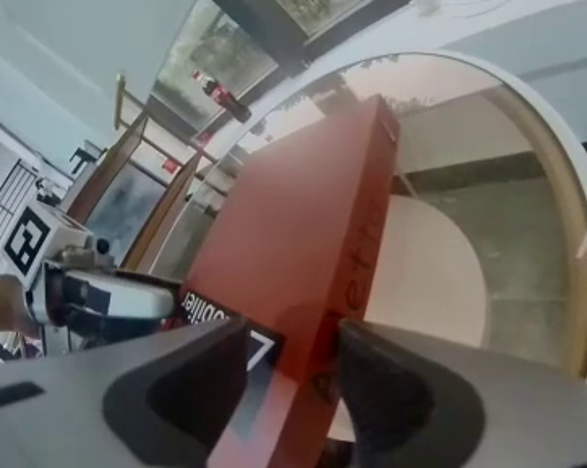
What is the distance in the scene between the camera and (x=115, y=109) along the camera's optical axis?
69.5 centimetres

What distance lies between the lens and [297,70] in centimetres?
64.6

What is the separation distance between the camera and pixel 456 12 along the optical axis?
10.65 inches

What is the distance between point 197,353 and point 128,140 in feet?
2.578

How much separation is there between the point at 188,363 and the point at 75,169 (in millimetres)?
1646

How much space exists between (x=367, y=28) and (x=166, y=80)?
0.947 m

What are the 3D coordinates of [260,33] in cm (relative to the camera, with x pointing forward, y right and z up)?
(55.4, -9.6, 56.7)

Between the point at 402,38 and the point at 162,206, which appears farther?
the point at 162,206

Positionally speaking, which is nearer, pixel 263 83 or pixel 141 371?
pixel 141 371

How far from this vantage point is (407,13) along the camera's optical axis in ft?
1.249

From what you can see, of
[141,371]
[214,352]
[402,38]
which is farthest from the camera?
[402,38]

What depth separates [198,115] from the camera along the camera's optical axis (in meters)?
1.156

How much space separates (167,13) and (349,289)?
0.874 meters

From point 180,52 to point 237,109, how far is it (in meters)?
0.383

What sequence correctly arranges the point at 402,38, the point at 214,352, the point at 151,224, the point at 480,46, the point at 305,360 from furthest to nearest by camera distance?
the point at 151,224 > the point at 402,38 > the point at 480,46 > the point at 305,360 > the point at 214,352

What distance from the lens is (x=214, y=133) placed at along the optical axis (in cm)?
117.1

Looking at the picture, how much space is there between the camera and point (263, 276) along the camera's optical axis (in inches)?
5.19

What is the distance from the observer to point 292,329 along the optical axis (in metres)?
0.111

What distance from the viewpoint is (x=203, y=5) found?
0.557m

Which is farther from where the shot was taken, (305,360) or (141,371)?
(305,360)

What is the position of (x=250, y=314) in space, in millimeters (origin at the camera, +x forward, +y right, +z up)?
(127, -22, -43)

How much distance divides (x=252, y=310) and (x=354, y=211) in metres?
0.073

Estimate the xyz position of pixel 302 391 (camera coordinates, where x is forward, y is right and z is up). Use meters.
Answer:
(0.101, 0.004, -0.070)
